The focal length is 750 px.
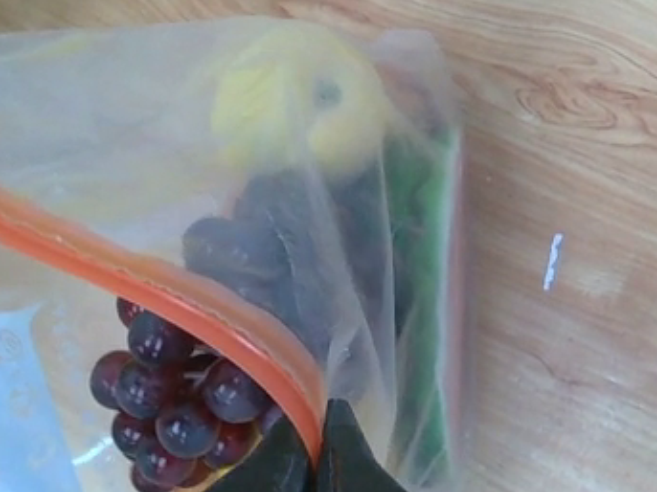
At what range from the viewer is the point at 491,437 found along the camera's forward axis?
33.3cm

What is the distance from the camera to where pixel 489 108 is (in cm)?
35.0

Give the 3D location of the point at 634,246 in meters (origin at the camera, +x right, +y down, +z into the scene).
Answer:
(0.137, 0.000, 0.328)

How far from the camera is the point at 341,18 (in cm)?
37.1

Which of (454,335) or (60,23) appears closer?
(454,335)

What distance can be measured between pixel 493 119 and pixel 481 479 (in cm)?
16.6

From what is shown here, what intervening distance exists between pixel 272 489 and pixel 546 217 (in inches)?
10.63

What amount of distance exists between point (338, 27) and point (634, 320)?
0.196 m

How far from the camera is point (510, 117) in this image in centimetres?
34.7

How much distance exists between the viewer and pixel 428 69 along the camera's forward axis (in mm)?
353

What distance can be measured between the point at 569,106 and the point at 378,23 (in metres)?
0.099

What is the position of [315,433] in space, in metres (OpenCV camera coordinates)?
(-0.002, 0.031, 0.121)

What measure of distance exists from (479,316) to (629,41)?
0.461ft

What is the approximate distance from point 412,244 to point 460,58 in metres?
0.095

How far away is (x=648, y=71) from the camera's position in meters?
0.335

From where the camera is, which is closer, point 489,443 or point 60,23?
point 489,443

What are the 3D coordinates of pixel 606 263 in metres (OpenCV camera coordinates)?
(0.124, 0.008, 0.330)

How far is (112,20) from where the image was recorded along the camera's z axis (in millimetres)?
400

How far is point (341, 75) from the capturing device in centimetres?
35.8

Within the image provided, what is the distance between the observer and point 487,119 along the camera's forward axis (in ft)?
1.147
